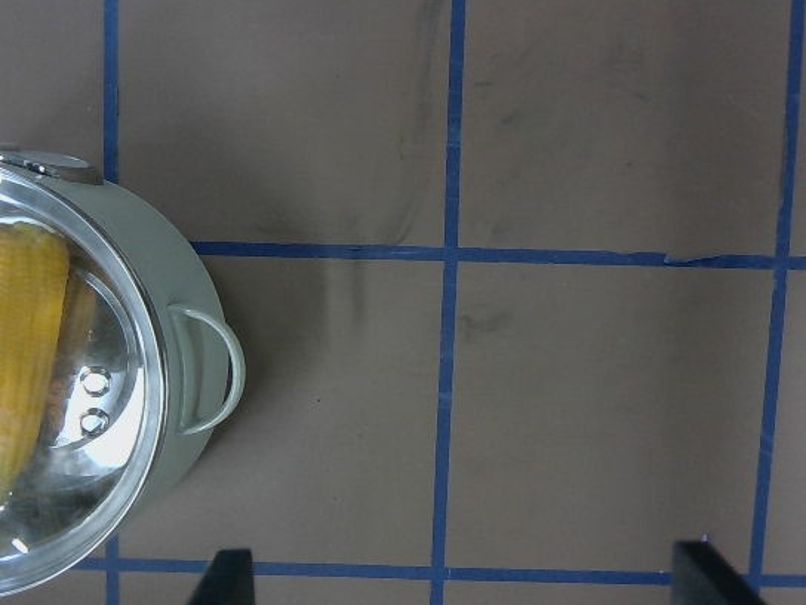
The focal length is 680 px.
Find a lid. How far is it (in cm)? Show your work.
Position in the image: (49, 387)
Edge pixels: (46, 156), (46, 579)
Size in the image = 579 - 156 = 423 px
Physical size ≈ 23.8 cm
Depth = focal length × physical size / size in the image = 680 × 23.8 / 423 = 38.3 cm
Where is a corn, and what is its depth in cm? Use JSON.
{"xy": [15, 309], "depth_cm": 39.6}
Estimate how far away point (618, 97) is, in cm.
47.7
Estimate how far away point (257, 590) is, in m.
0.515
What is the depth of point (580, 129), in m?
0.480
